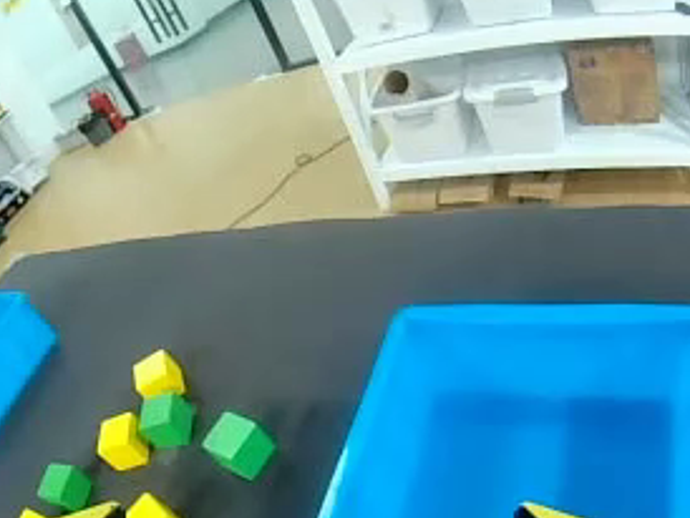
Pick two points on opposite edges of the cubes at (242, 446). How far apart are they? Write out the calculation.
True span ≈ 4.5 cm
Endpoints: (211, 426), (268, 464)
Apparent span = √((268 − 211)² + (464 − 426)²) = 69 px
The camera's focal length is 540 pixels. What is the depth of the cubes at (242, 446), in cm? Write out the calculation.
Depth = focal length × true span / apparent span = 540 × 4.5 / 69 = 35.2 cm
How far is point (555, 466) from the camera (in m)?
0.27
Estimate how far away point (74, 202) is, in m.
3.26
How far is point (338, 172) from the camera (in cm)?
213.7
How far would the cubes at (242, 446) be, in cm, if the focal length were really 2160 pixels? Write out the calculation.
Depth = focal length × true span / apparent span = 2160 × 4.5 / 69 = 140.9 cm
